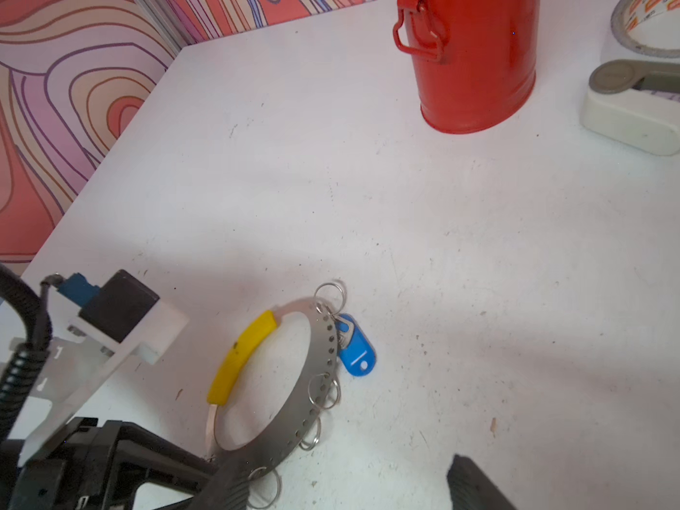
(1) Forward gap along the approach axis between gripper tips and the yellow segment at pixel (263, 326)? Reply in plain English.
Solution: The yellow segment lies ahead of the gripper tips, along the gripper axis, by 16.3 centimeters.
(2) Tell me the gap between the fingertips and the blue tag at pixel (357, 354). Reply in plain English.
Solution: From the end effector fingertips to the blue tag at pixel (357, 354) it is 13.1 centimeters.
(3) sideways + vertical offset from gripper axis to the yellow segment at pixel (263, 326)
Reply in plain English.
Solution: Aligning the claw with the yellow segment at pixel (263, 326) in the tool frame takes 6.2 centimeters left and 5.6 centimeters down.
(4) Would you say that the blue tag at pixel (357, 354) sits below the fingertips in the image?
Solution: No.
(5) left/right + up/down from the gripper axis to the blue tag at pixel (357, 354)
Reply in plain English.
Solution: In the tool frame, pointing the fingers straight at the blue tag at pixel (357, 354) calls for a shift of 1.2 centimeters right and 5.1 centimeters down.
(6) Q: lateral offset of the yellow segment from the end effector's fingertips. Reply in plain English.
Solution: The lateral offset of the yellow segment from the gripper fingertips is 6.2 centimeters left.
